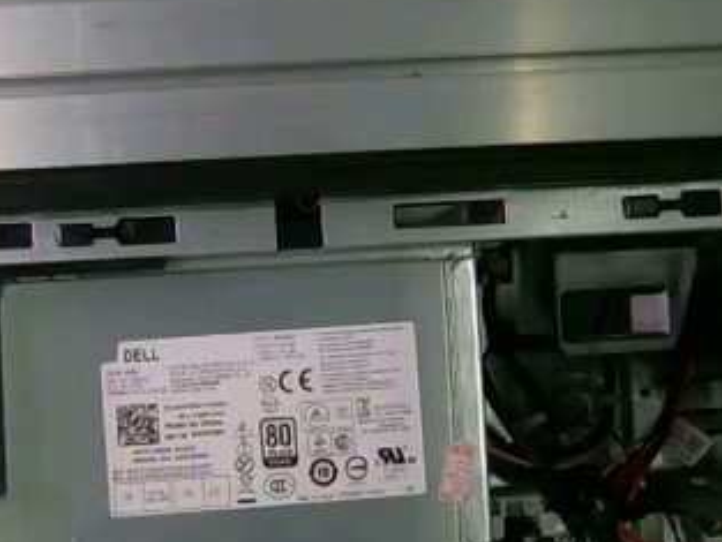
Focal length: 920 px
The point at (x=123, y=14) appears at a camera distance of 0.382 m.
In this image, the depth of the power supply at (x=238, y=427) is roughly 0.220 m.
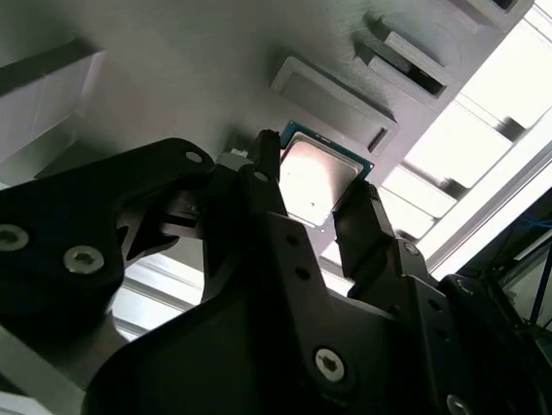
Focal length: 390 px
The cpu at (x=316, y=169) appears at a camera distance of 0.147 m.
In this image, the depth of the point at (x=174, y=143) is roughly 0.112 m.
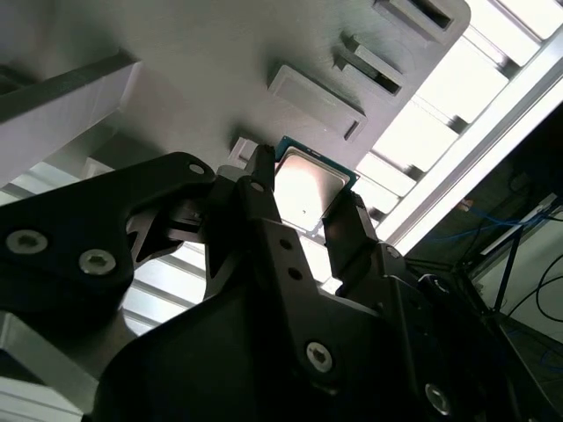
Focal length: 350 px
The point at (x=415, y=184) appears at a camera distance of 0.241 m.
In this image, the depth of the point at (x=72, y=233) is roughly 0.069 m.
